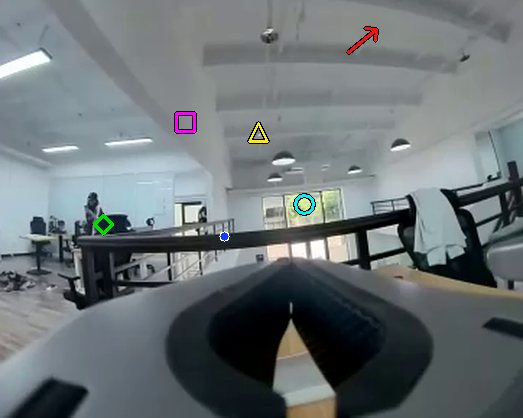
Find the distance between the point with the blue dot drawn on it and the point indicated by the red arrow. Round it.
Roughly 3.7 m.

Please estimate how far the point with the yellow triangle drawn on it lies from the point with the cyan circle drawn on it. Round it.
Roughly 2.5 m.

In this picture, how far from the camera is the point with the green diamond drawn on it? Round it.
Roughly 1.7 m.

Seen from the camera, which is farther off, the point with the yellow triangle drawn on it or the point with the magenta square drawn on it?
The point with the yellow triangle drawn on it.

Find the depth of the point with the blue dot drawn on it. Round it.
Roughly 1.2 m.

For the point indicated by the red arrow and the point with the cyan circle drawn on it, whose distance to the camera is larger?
The point with the cyan circle drawn on it.

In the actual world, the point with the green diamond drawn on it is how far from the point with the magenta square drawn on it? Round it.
Roughly 1.7 m.

